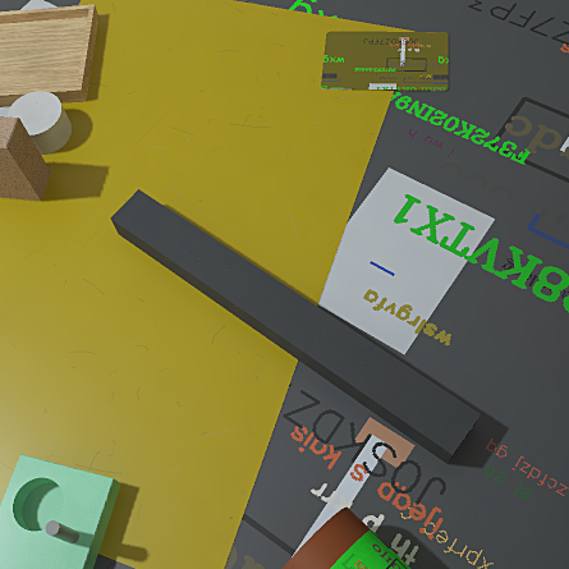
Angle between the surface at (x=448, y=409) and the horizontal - 0°
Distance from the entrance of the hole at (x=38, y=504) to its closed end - 13 mm
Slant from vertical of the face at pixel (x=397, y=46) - 90°
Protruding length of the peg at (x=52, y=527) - 30 mm
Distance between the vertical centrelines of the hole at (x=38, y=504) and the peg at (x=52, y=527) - 27 mm
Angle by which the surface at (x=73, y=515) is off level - 0°
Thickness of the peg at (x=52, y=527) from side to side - 7 mm
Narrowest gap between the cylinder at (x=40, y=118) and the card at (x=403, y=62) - 179 mm
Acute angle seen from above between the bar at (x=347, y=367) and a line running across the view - 38°
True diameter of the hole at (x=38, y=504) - 28 mm
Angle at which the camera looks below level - 62°
